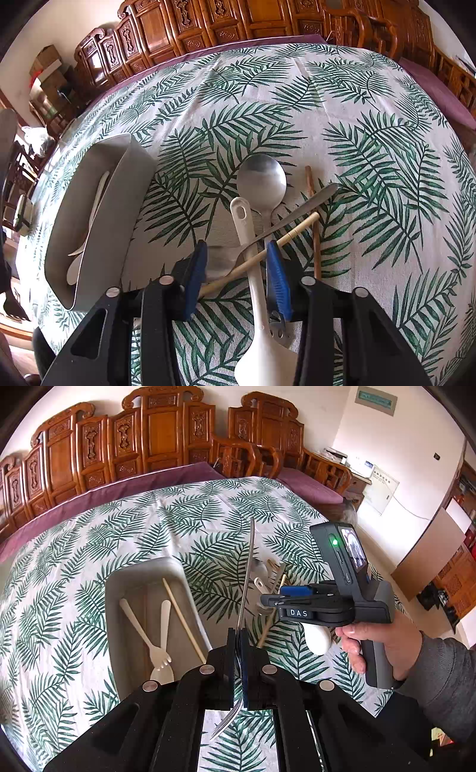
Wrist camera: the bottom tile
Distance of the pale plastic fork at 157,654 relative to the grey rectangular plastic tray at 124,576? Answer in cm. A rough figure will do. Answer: The distance separating the grey rectangular plastic tray at 124,576 and the pale plastic fork at 157,654 is roughly 13cm.
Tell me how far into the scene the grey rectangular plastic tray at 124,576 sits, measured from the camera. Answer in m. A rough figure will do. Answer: From where the picture was taken, the grey rectangular plastic tray at 124,576 is about 0.24m away.
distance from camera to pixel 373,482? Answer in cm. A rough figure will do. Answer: The depth of pixel 373,482 is 114cm.
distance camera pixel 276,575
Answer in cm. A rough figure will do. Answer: The camera sees pixel 276,575 at a depth of 34cm.
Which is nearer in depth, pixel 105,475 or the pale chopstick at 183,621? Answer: Checking pixel 105,475 against the pale chopstick at 183,621, the one with less depth is the pale chopstick at 183,621.
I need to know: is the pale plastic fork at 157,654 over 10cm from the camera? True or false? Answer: true
